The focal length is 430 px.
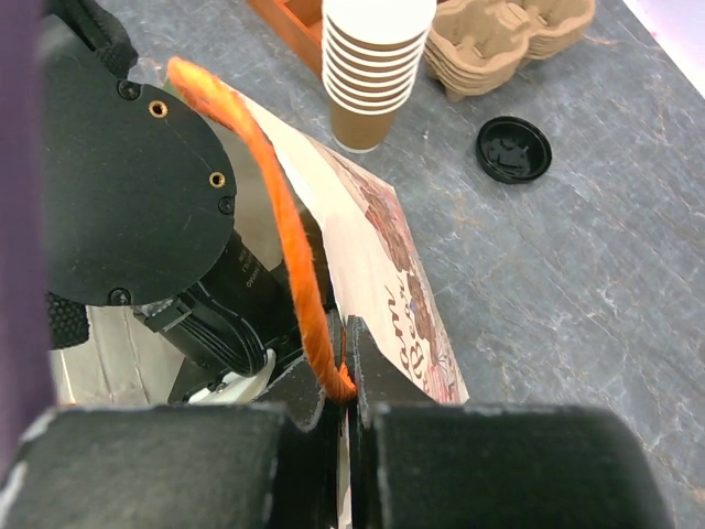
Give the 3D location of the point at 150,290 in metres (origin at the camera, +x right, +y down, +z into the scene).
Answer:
(-0.051, 0.006, 0.109)

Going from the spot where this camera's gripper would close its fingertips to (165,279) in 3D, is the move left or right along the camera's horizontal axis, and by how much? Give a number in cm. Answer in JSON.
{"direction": "left", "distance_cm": 4.5}

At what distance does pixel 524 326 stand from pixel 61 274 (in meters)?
0.44

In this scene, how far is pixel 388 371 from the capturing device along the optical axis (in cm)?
9.5

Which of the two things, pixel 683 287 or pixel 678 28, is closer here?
pixel 683 287

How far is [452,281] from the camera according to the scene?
46.2 centimetres

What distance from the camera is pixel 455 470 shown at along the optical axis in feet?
0.10

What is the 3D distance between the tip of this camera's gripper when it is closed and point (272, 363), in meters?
0.05

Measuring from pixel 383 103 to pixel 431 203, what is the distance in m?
0.13

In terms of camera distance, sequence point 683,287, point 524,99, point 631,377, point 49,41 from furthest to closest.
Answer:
point 524,99 → point 683,287 → point 631,377 → point 49,41

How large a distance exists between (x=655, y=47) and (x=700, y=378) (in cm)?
45.0

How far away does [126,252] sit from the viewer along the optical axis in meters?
0.10

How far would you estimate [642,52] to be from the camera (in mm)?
591

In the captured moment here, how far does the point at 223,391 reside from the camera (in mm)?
181

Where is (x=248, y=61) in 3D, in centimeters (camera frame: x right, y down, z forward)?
(-12.6, -25.1, 52.6)

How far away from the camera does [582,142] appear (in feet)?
1.75

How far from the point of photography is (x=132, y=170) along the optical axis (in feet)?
0.35

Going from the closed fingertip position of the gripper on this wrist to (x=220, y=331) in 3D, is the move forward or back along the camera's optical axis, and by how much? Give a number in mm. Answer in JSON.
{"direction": "forward", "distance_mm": 37}

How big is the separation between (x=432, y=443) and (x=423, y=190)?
47.7 centimetres

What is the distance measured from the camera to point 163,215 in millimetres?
109

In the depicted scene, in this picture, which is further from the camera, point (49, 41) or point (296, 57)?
point (296, 57)

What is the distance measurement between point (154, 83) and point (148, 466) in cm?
57.0

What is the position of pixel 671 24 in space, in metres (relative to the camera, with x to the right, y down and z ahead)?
(0.444, -0.333, 0.592)

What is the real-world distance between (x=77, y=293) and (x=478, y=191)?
46.0cm

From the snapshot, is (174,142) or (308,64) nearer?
(174,142)

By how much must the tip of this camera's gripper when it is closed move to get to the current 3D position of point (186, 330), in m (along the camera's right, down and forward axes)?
(-0.068, 0.007, 0.035)

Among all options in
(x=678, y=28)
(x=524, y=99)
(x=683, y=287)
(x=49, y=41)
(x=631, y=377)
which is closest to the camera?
(x=49, y=41)
